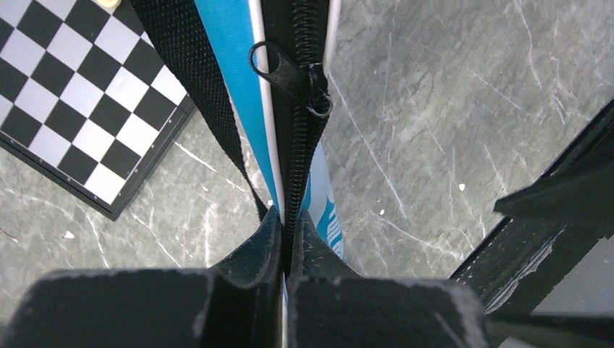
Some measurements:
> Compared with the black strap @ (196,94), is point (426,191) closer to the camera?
No
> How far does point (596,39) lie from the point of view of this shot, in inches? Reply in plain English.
The camera sees point (596,39) at a depth of 15 inches.
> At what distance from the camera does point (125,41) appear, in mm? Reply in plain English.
The range from the camera to point (125,41) is 333 millimeters.
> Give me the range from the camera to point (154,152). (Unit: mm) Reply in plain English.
The depth of point (154,152) is 357 millimeters.
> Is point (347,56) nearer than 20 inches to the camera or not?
Yes
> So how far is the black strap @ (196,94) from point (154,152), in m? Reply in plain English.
The Euclidean distance from the black strap @ (196,94) to point (154,152) measures 0.27 meters.
